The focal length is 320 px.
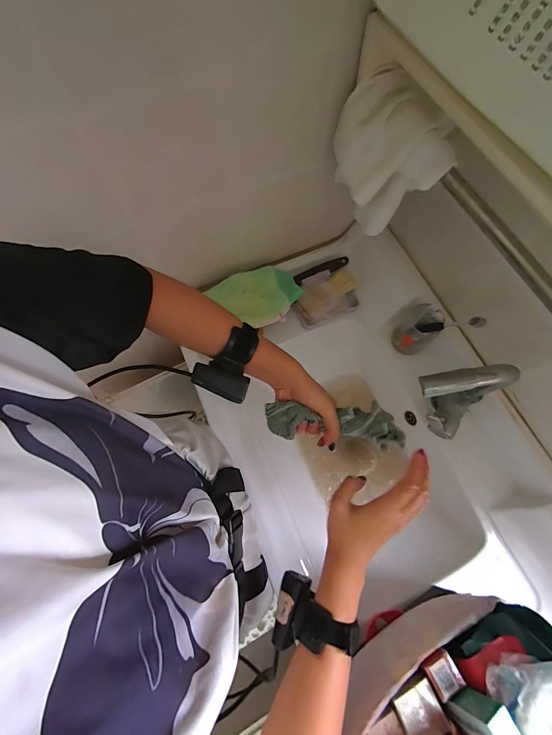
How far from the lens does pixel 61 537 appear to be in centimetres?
18.2

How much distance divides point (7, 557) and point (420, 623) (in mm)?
441

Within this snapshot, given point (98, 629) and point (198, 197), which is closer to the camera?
point (98, 629)

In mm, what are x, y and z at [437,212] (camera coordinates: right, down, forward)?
(287, -276, 558)

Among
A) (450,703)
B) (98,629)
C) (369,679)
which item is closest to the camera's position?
(98,629)

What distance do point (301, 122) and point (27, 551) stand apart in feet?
1.73

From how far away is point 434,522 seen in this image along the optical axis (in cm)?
58.8

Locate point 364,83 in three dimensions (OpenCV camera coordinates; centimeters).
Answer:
(11.1, -35.6, 39.6)

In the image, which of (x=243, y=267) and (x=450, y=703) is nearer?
(x=450, y=703)

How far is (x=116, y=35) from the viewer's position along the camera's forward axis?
267 millimetres

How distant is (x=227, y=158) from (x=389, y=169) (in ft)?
0.71

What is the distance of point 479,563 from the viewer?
0.52 meters

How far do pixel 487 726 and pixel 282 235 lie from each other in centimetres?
66.6

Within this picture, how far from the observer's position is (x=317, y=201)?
0.56 metres

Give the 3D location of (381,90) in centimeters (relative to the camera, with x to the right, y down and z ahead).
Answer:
(13.1, -34.3, 39.0)

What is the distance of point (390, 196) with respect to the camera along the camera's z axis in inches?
16.78

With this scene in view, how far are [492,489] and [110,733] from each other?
0.59 metres

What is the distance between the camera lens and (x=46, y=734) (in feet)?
0.45

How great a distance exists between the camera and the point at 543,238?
371 mm

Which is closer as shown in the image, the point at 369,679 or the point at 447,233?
the point at 369,679

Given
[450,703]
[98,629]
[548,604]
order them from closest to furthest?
[98,629]
[450,703]
[548,604]

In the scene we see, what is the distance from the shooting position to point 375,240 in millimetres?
647

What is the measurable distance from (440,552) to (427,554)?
0.070 ft
